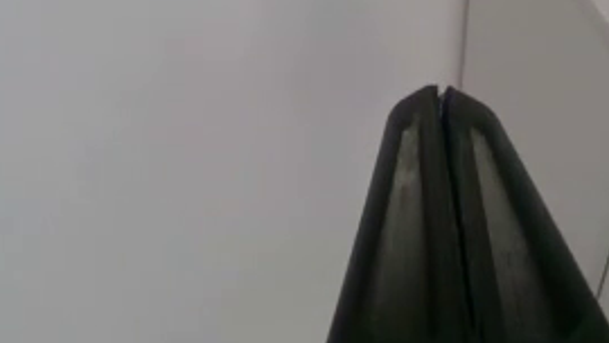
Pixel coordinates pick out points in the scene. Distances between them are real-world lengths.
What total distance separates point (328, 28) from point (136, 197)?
25.3 centimetres

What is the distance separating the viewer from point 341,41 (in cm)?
63.1

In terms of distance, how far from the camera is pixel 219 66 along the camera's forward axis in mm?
637

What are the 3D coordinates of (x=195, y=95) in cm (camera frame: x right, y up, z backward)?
(-9.3, 6.7, -65.5)

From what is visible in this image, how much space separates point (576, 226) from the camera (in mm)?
428

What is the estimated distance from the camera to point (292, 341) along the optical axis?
89.6 cm

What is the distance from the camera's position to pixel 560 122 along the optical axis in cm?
43.5

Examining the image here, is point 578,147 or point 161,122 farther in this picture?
point 161,122

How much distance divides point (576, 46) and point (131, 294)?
1.866 ft

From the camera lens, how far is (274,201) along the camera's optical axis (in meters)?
0.74

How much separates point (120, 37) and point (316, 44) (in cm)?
16.0

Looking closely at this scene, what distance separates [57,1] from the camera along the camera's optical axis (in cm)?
58.8

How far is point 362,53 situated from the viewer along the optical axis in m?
0.64

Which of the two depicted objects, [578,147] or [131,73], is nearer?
[578,147]

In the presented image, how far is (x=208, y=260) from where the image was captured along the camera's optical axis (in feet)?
2.59

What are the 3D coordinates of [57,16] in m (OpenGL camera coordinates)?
(-0.192, 0.122, -0.597)

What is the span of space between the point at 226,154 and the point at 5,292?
0.29 m

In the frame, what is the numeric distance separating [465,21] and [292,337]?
45.1 centimetres

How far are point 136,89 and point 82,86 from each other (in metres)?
0.04

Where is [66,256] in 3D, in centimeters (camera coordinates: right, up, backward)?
(-23.4, -8.3, -76.6)
